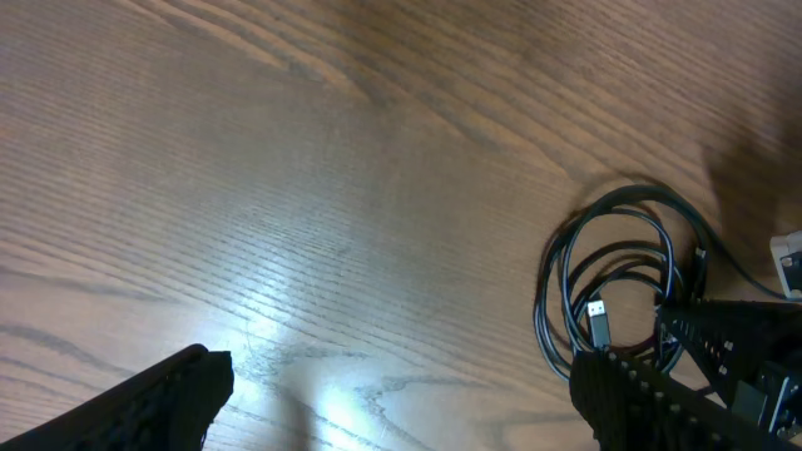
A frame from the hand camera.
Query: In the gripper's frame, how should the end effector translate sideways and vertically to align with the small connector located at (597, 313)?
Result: right 15.8 cm; down 13.7 cm
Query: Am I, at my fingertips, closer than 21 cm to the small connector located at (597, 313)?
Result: no
